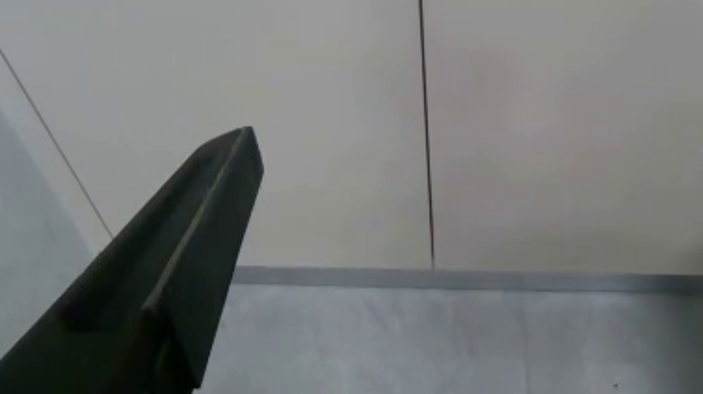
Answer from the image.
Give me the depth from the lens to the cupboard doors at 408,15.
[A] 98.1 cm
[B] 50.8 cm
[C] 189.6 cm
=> [B] 50.8 cm
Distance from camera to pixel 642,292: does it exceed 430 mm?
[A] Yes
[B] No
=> [A] Yes
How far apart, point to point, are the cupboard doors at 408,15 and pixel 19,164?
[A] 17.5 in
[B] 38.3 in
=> [A] 17.5 in
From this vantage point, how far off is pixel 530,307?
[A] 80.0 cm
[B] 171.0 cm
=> [A] 80.0 cm
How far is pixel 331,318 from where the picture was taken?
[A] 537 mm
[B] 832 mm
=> [B] 832 mm
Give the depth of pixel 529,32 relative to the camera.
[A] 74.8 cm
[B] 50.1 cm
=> [B] 50.1 cm
